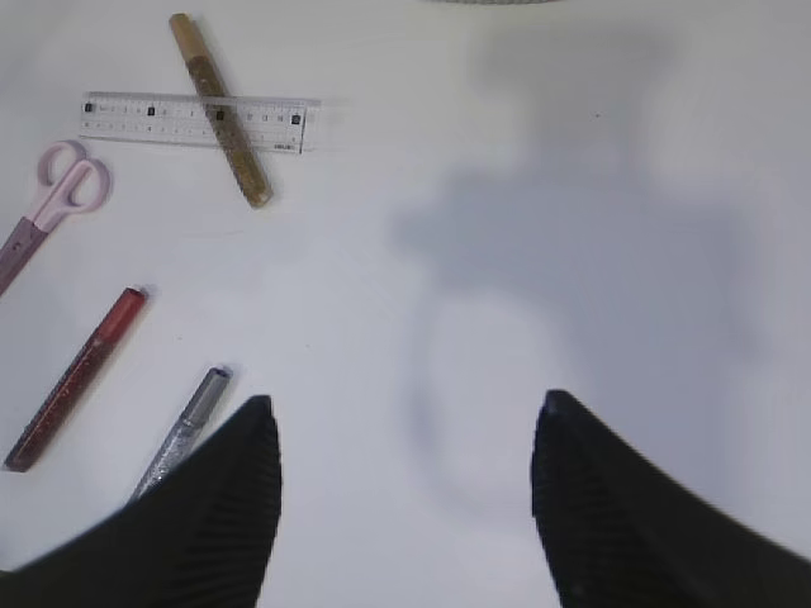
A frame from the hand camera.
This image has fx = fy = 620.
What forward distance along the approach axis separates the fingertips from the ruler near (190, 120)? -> About 11.1 inches
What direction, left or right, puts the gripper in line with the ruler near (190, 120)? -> Left
